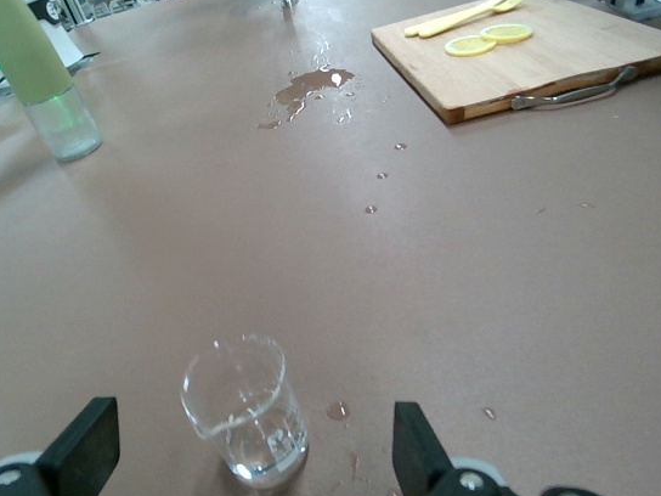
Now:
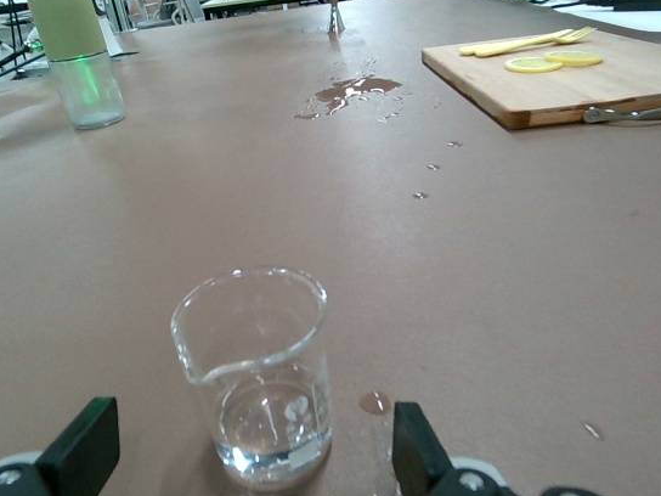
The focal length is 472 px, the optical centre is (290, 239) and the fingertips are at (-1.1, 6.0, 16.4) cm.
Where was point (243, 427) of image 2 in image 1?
[245, 445]
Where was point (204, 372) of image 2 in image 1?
[209, 428]
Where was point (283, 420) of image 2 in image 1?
[268, 445]
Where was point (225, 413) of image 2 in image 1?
[230, 444]
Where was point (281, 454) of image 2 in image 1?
[272, 463]
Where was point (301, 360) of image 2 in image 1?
[275, 404]
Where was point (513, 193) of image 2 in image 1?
[448, 199]
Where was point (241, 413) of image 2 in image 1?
[241, 436]
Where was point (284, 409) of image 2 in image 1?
[267, 439]
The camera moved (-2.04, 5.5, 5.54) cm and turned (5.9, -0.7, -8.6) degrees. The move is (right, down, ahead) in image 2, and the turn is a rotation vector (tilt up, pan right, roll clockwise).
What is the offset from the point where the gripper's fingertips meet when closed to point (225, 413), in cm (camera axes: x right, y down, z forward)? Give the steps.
Match in image 1: (230, 444)
Lens distortion: small
Without the rotation = (230, 444) rotated by (-5.9, 0.7, 8.6) degrees = (198, 492)
Disparity in y = 492 − 413 = 79 px
Pixels from centre = 492 − 239 = 253 px
Depth = (focal length × move down − pixels from centre × move ahead) ÷ disparity = (472 × 5.5 − 253 × 5.54) ÷ 79 = (2596 − 1401.62) ÷ 79 = 1194.38 ÷ 79 = 15.1 cm
Right of the camera = (x − centre x) × depth ÷ focal length = (225 − 290) × 15.1 ÷ 472 = -2.1 cm
Down from the camera = (y − centre y) × depth ÷ focal length = (413 − 239) × 15.1 ÷ 472 = 5.6 cm
Offset = (right, down, depth) − fingertips = (-2.1, 5.6, 15.1) − (-1.1, 6.0, 16.4) = (-1.0, -0.4, -1.3) cm
Between the fingers? yes
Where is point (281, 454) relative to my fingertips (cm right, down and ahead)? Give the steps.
Match in image 1: (272, 463)
Lens distortion: small
Without the rotation = (272, 463) rotated by (-5.9, 0.7, 8.6) degrees = (238, 520)
Disparity in y = 520 − 454 = 66 px
Pixels from centre = 520 − 239 = 281 px
Depth = (focal length × move down − pixels from centre × move ahead) ÷ disparity = (472 × 5.5 − 281 × 5.54) ÷ 66 = (2596 − 1556.74) ÷ 66 = 1039.26 ÷ 66 = 15.7 cm
Right of the camera = (x − centre x) × depth ÷ focal length = (281 − 290) × 15.7 ÷ 472 = -0.3 cm
Down from the camera = (y − centre y) × depth ÷ focal length = (454 − 239) × 15.7 ÷ 472 = 7.2 cm
Offset = (right, down, depth) − fingertips = (-0.3, 7.2, 15.7) − (-1.1, 6.0, 16.4) = (0.8, 1.2, -0.7) cm
Between the fingers? maybe
